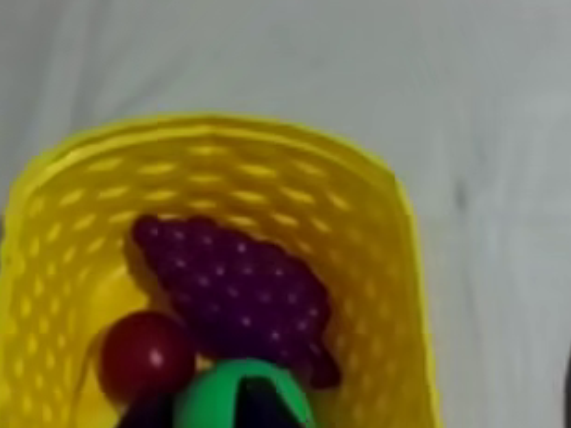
Is the grapes at (232, 289) less than 20 cm away from where the picture was taken? -> Nope.
distance camera the small red fruit at (145, 354)
(Unit: centimeters) -> 35.1 cm.
Distance of the spot at pixel (240, 236) from the lens? (Unit: centimeters) -> 38.7 cm.
Depth to the spot at pixel (531, 314), please. (Unit: centimeters) -> 43.1 cm.
